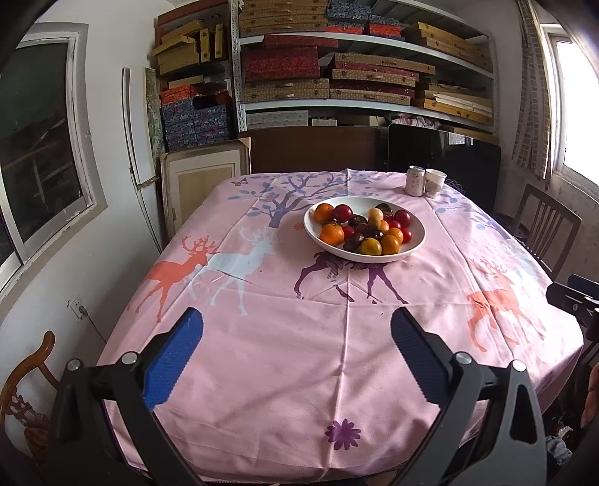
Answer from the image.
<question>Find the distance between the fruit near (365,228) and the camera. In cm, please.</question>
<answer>Approximately 42.6 centimetres.</answer>
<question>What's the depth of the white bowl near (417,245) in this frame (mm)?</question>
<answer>The camera is 389 millimetres from the white bowl near (417,245).</answer>
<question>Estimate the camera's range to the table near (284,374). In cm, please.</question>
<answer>It's roughly 23.0 centimetres from the lens.</answer>
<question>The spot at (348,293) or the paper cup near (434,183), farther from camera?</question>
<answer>I think the paper cup near (434,183).</answer>
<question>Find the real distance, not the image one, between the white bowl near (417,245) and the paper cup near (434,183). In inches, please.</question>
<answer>That's roughly 14.5 inches.</answer>
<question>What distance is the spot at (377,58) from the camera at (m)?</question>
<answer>The depth is 1.054 metres.</answer>
